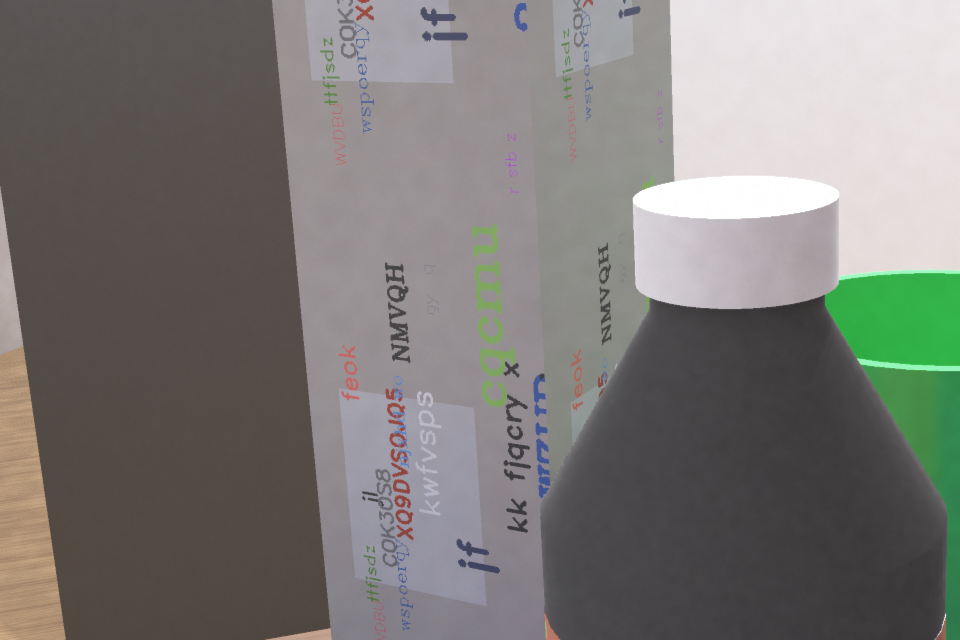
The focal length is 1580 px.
- Guess how far the bottle at [741, 447] is from the lens.
- The bottle at [741, 447] sits about 8.7 in away.
- Can you tell how far point [106, 434] is from the camera?
- It's roughly 76.5 in from the lens.
- how far between the bottle at [741, 447] and point [358, 483]
- Close to 6.6 in.
- Camera distance of point [681, 172]?
- Close to 118.8 in.
- Depth to point [351, 361], please.
- Around 14.4 in.
- Kindly provide the distance between point [106, 434] and point [351, 361].
- Around 64.6 in.
